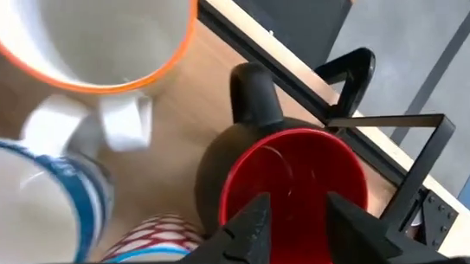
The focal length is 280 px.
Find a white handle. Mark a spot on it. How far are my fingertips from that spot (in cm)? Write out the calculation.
Where the fingertips would meet: pixel (301, 205), depth ≈ 10.9 cm
White handle: pixel (125, 108), depth ≈ 13.5 cm
Ahead = object depth - fingertip depth = 13.5 - 10.9 = 2.6 cm
Right of the fingertips ≈ -8.3 cm
Down from the fingertips ≈ -4.2 cm
Straight-line distance = √(ahead² + right² + down²) = √(2.6² + (-8.3)² + (-4.2)²) = 9.7 cm
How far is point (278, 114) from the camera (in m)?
0.159
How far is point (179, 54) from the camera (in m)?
0.130
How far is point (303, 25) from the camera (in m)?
1.139
